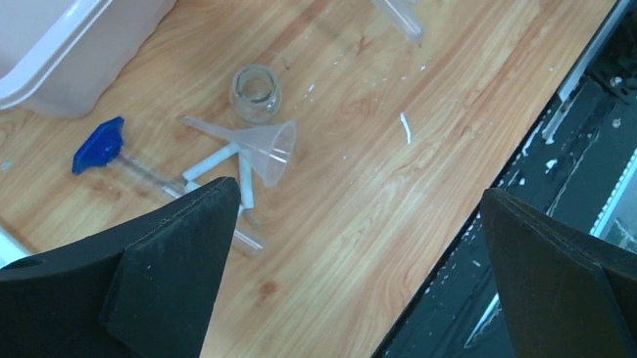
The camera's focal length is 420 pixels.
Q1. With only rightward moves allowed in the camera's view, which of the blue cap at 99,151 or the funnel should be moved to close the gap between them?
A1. the blue cap

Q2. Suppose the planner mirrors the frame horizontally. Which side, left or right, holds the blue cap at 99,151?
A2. right

